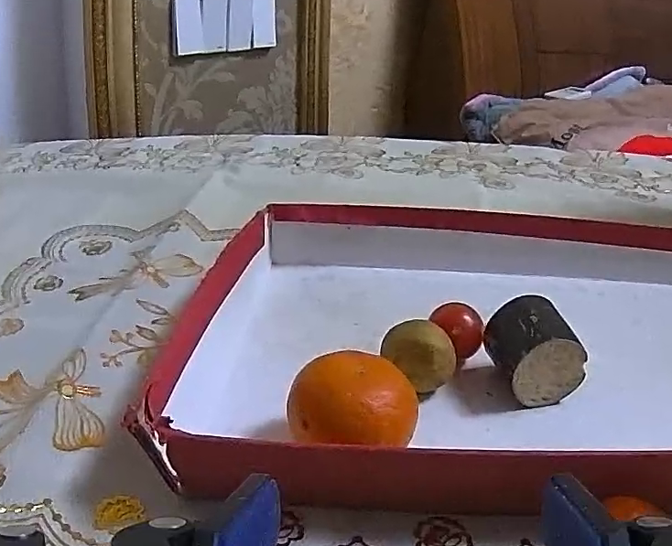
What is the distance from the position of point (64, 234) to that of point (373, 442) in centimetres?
30.6

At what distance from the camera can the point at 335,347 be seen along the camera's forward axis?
0.305 m

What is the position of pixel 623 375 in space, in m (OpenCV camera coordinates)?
(0.126, 0.045, 0.282)

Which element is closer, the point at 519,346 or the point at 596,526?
the point at 596,526

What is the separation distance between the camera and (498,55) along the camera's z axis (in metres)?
1.271

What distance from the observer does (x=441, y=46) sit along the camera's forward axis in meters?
1.234

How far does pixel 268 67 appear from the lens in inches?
41.52

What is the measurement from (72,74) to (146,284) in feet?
2.210

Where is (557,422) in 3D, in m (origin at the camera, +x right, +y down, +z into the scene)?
(0.086, 0.059, 0.255)

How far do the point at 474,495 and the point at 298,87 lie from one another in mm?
985

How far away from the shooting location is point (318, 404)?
0.218 metres

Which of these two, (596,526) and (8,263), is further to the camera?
(8,263)

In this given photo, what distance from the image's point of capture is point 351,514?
21.3 cm

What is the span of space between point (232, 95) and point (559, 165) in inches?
22.90

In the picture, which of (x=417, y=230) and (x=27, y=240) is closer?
(x=417, y=230)

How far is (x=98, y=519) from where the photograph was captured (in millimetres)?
209

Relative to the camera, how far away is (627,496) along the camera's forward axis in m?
0.199
